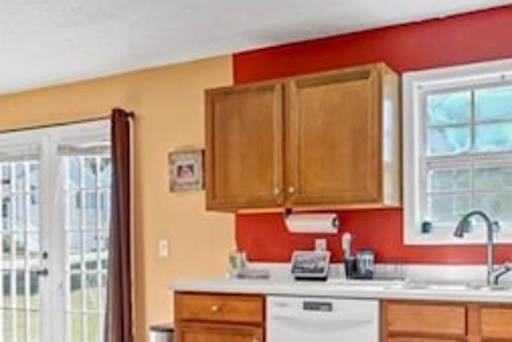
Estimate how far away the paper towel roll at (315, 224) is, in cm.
355.7
